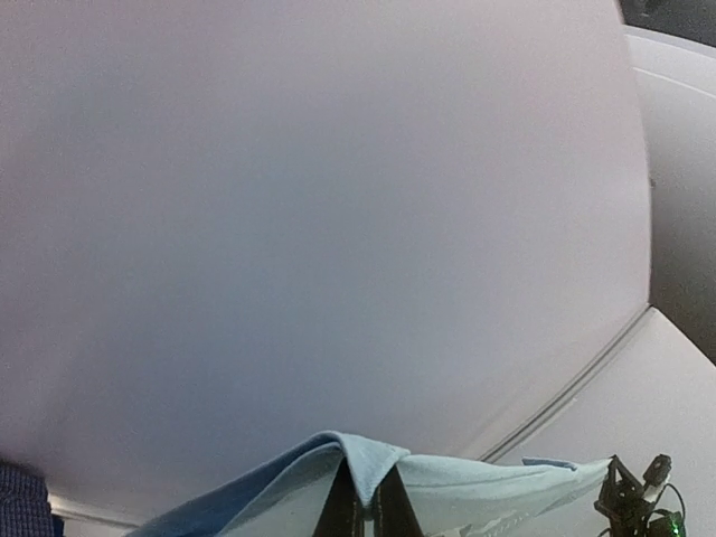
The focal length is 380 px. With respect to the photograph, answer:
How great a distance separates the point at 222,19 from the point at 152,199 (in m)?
0.132

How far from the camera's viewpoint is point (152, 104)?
20.1cm

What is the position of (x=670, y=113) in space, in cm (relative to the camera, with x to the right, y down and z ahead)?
(119.6, -63.6, 104.5)

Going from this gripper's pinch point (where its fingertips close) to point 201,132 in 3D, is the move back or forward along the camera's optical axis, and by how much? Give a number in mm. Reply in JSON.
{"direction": "forward", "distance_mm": 133}

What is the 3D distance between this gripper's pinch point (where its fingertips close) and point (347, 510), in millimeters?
28

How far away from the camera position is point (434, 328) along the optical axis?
0.451m

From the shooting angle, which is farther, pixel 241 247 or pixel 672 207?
pixel 672 207

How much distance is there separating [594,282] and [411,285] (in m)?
0.411

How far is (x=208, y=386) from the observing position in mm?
358

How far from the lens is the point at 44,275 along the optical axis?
22.3 cm

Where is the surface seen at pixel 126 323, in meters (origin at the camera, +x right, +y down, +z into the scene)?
(-0.205, 0.041, 0.279)

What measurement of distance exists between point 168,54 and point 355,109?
0.138 metres

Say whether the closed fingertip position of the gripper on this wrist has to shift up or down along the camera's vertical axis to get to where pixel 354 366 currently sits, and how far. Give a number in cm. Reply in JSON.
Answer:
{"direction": "down", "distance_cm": 5.1}

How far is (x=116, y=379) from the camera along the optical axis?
1.004 ft

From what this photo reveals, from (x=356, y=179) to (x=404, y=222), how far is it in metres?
0.067

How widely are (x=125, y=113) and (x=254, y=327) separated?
0.215m

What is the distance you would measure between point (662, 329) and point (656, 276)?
81.3 cm

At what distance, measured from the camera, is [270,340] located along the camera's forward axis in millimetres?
356

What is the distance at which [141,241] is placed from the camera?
0.248 meters

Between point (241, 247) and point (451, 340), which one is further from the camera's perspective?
point (451, 340)

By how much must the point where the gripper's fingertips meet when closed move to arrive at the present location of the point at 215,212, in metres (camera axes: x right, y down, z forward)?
(-0.112, -0.101, 0.169)

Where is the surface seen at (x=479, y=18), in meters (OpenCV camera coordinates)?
(0.093, -0.209, 0.248)

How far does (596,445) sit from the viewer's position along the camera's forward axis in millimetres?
731

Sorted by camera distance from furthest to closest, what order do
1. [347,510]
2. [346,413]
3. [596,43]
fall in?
[346,413] > [596,43] > [347,510]

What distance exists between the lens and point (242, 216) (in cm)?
27.4

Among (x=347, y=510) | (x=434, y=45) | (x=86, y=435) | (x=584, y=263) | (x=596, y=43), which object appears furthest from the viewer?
(x=584, y=263)

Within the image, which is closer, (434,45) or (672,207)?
(434,45)
